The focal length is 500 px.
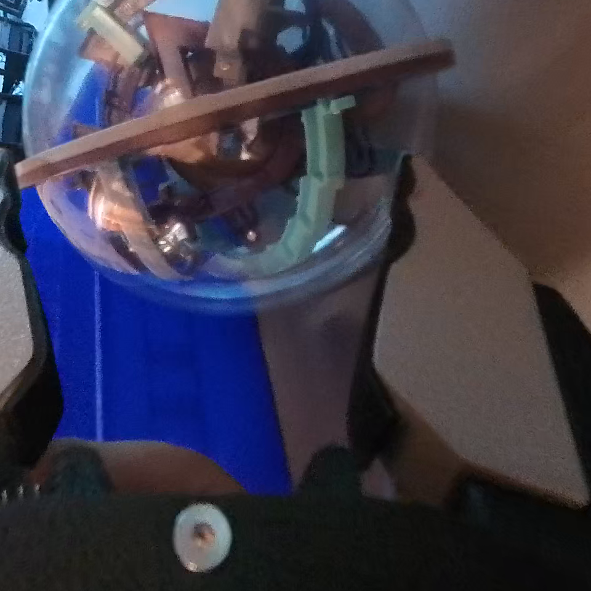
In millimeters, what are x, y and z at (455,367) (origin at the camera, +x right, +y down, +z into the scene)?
(22, 9, 80)

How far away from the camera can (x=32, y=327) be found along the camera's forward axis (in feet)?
0.241

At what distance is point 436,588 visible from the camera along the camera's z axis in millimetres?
56

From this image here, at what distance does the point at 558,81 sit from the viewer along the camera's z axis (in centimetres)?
18.4

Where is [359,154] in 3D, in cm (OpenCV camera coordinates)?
(1.6, -3.7, 12.6)

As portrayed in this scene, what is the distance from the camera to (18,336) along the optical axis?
7.2cm

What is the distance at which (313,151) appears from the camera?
119 millimetres

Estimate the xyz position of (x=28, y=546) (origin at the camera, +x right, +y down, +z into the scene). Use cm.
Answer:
(-2.7, 2.4, 5.1)

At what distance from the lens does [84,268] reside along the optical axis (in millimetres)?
421

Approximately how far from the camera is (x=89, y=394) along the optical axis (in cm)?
39.1

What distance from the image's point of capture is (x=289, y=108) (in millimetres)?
108

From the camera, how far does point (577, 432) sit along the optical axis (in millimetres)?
76
